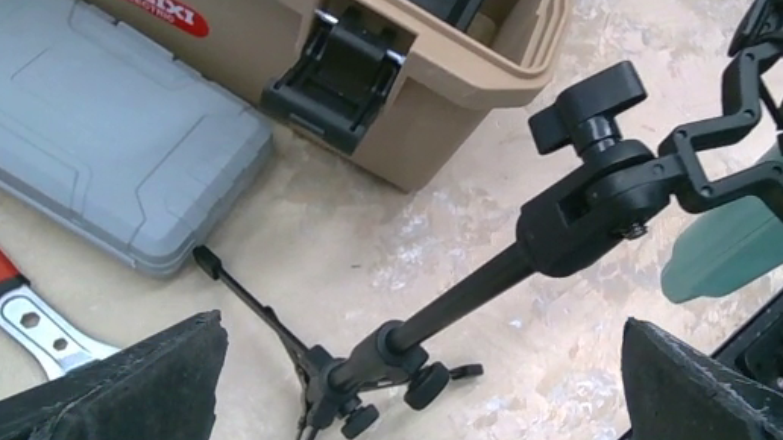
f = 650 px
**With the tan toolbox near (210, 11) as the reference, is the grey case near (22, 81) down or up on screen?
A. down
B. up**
A.

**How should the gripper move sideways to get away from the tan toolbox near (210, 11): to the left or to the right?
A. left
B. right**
B.

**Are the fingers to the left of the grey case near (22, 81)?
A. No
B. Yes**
A.

